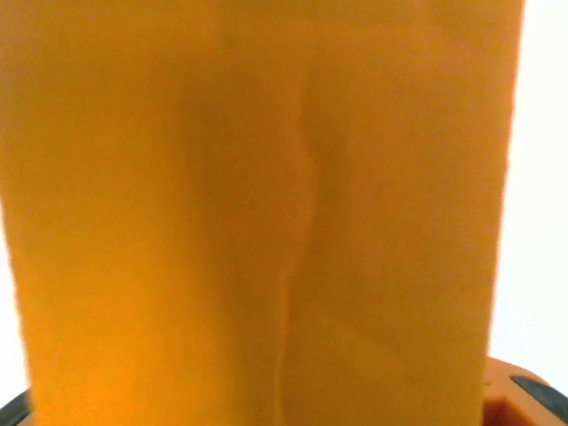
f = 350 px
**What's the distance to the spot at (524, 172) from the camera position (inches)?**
~6.1 in

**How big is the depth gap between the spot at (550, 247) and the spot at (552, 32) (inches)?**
~0.9 in

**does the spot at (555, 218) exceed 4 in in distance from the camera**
yes

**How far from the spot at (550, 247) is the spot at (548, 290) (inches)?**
~0.9 in

